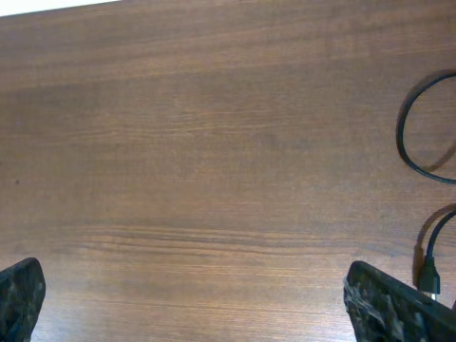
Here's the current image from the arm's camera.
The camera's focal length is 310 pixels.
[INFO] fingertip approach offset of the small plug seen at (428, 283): 20.8 cm.
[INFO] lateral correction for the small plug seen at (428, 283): Right.
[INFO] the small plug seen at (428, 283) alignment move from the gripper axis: 28.0 cm right, 20.6 cm down.
